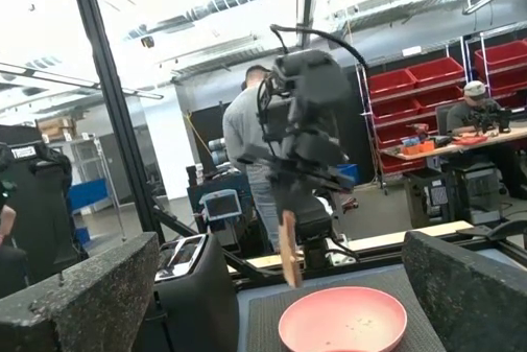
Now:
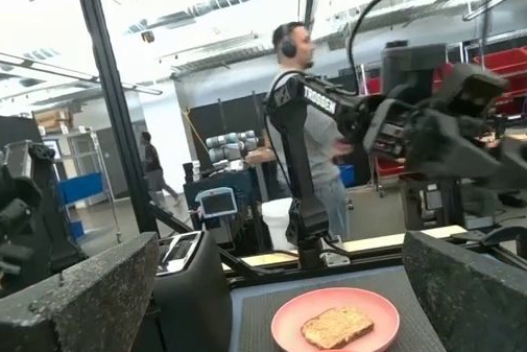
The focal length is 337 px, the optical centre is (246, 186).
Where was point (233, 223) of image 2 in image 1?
[237, 224]
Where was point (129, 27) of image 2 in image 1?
[129, 33]
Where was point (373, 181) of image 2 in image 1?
[377, 178]
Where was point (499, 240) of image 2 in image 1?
[506, 235]
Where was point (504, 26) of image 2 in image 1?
[505, 19]
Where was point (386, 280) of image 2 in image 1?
[392, 278]
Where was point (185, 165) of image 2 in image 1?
[188, 168]
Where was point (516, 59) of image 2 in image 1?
[517, 51]
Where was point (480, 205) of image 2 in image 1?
[486, 199]
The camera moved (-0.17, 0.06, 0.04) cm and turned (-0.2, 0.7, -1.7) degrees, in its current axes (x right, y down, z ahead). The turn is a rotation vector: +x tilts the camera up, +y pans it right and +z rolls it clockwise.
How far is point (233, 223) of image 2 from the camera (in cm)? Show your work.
Same point in image 1: (237, 224)
Lens distortion: small
With the camera's turn undone = (237, 224) rotated by (0.2, -0.7, 1.7) degrees = (232, 222)
Parallax in x = 232 - 233 = -1 px, too small to triangulate
Depth by eye ≈ 297.8 cm
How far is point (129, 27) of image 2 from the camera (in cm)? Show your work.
Same point in image 1: (129, 33)
Lens distortion: small
With the camera's turn undone = (129, 33) rotated by (0.2, -0.7, 1.7) degrees = (129, 27)
Parallax in x = 129 - 129 = 0 px, too small to triangulate
Depth by eye ≈ 385.1 cm
